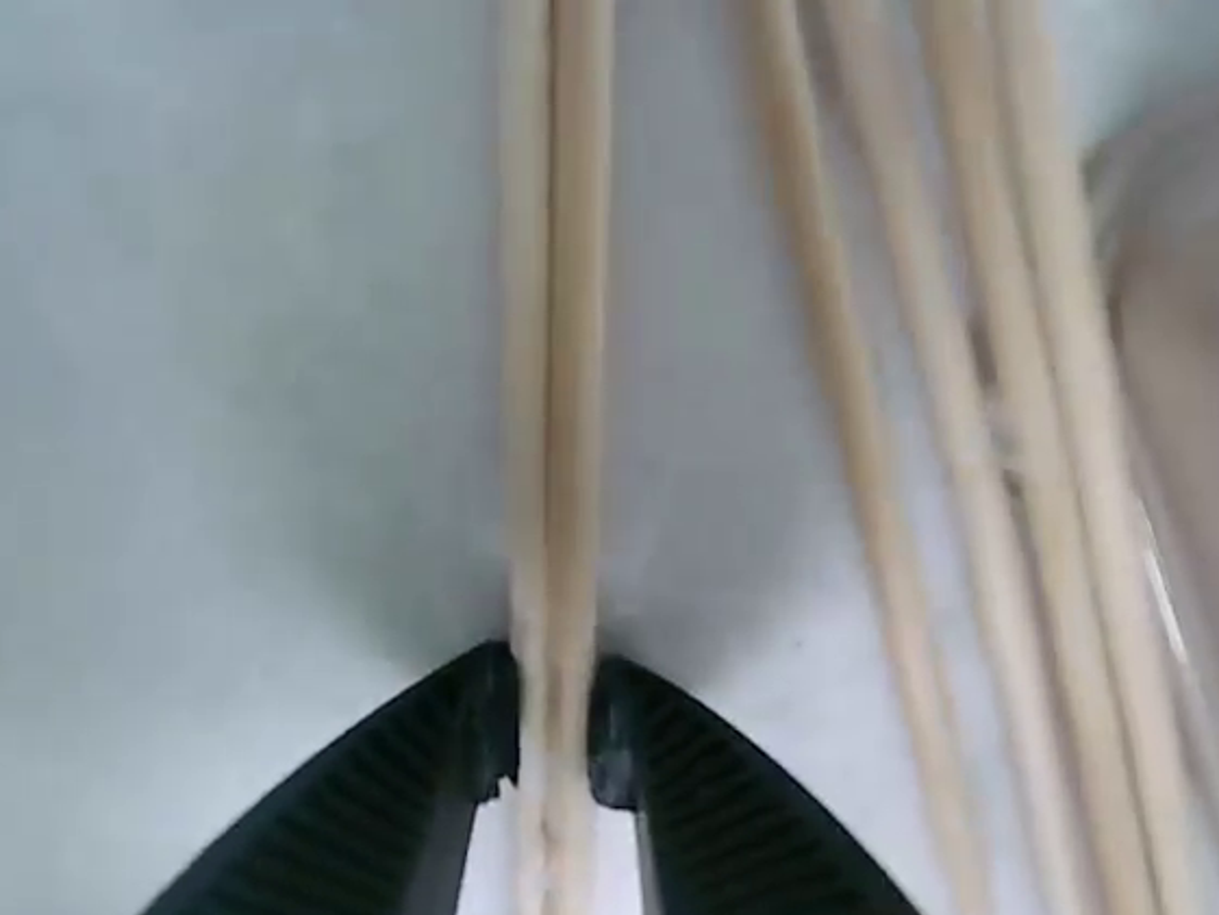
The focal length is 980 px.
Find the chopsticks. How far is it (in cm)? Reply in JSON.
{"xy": [576, 324], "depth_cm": 11.8}
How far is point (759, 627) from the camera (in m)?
0.139
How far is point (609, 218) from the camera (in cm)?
11.5
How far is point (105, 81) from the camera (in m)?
0.110
